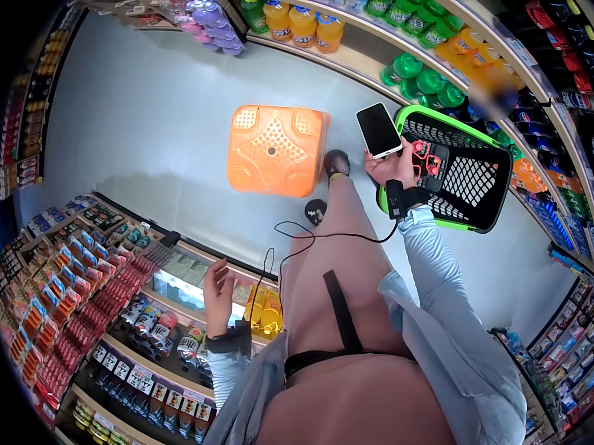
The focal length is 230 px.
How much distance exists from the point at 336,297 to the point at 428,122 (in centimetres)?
68.9

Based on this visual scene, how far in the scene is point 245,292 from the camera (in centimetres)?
117.2

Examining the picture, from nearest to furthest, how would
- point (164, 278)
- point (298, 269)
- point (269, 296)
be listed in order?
point (298, 269) < point (164, 278) < point (269, 296)

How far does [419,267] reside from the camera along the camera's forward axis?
350mm

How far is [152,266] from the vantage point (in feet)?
3.154

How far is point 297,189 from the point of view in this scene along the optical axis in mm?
737

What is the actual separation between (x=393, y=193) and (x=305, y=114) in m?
0.410

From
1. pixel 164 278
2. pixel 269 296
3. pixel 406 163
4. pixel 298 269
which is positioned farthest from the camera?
pixel 269 296

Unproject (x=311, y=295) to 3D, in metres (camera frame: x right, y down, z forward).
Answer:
(0.036, 0.198, 0.592)

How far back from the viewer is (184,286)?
107.8 centimetres

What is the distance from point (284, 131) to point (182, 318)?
985 mm

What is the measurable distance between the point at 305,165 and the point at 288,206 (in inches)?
21.80

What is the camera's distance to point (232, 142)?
2.233ft

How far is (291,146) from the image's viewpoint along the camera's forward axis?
67.4 centimetres

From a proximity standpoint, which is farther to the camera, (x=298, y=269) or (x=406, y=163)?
(x=298, y=269)

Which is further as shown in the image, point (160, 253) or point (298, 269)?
point (160, 253)

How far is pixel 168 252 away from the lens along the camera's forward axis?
1144mm

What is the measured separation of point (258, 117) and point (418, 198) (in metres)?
0.520

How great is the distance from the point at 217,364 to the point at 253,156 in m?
0.582

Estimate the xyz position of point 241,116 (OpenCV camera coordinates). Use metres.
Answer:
(-0.184, -0.330, 0.646)

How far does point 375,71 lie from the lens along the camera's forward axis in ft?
2.702

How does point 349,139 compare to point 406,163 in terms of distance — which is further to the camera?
point 349,139

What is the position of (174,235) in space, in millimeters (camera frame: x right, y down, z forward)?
(-815, 84, 1344)
